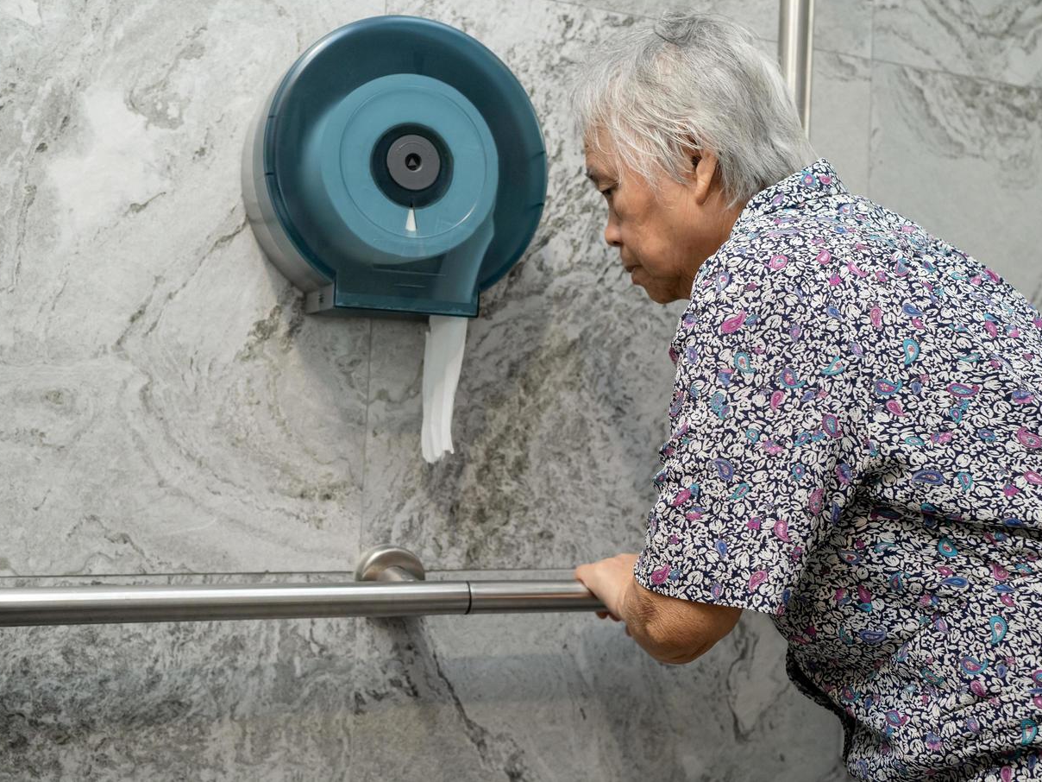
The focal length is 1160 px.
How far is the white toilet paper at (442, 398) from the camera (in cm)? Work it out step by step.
Edge pixels: (448, 316), (432, 463)
Actual size ≈ 15.5 cm
Size in pixels = √((448 - 432)² + (463 - 316)²) = 148 px
Depth = focal length × actual size / size in pixels = 1160 × 15.5 / 148 = 121.5 cm
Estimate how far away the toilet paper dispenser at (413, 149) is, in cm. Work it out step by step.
Edge pixels: (240, 175), (548, 173)
Actual size ≈ 29.7 cm
Size in pixels = √((548 - 240)² + (175 - 173)²) = 308 px
Depth = focal length × actual size / size in pixels = 1160 × 29.7 / 308 = 111.9 cm
